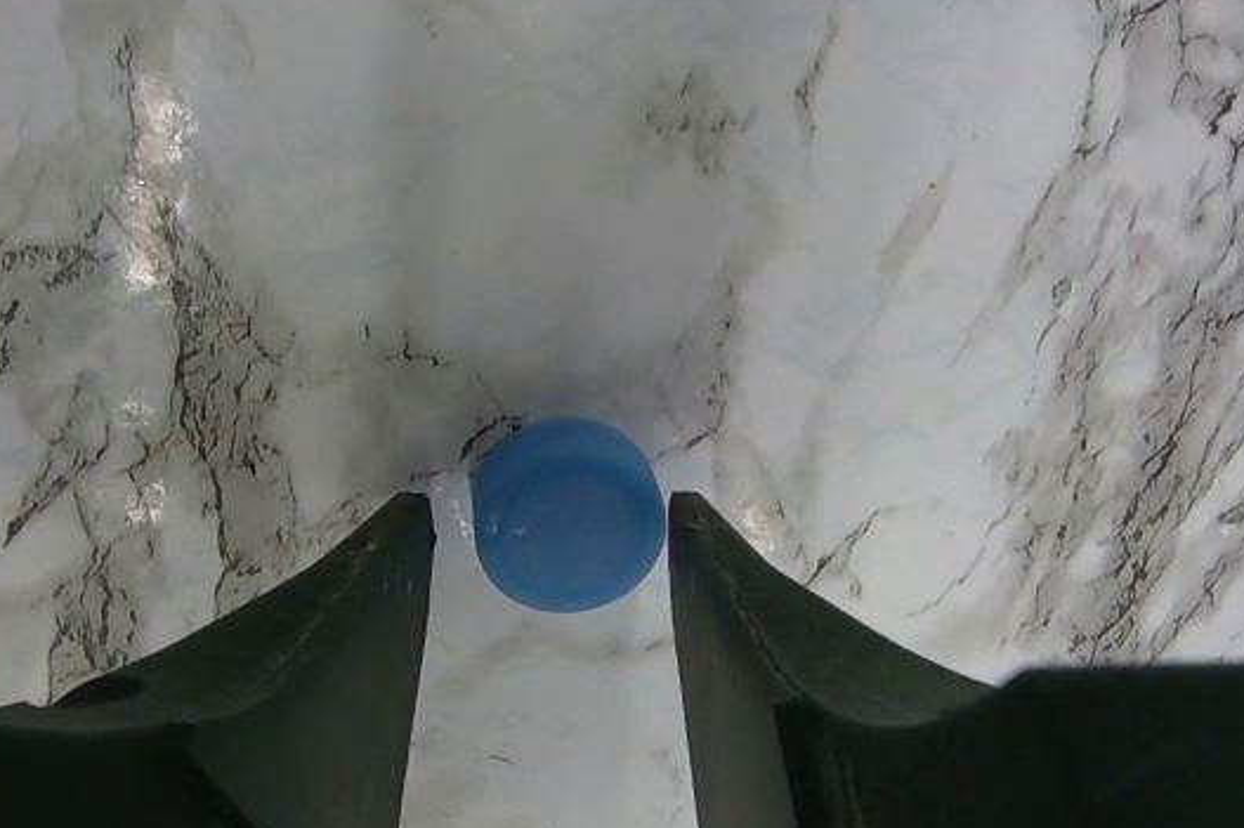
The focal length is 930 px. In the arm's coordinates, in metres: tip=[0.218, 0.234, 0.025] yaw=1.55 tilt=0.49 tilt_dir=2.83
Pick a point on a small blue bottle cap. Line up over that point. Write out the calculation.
Small blue bottle cap: at (570, 517)
Going straight down, the gripper lands at: (546, 514)
Gap right in the picture ≈ 0.004 m
Gap up in the picture ≈ 0.000 m
Picture right, in the arm's axes = (cos(yaw), sin(yaw)) = (cos(1.55), sin(1.55)) = (0.021, 1.000)
Picture up, in the arm's axes = (-sin(yaw), cos(yaw)) = (-1.000, 0.021)
Move = gap right * picture right + gap up * picture up = 0.004 * (0.021, 1.000) + 0.000 * (-1.000, 0.021) = (0.000, 0.004) m
New position = tip + move = (0.218, 0.234) + (0.000, 0.004) = (0.218, 0.238) m
Distance to move = sqrt(0.000^2 + 0.004^2) = 0.004 m
Lined up before moving (within 0.02 m)? 0.004 < 0.02, so yes
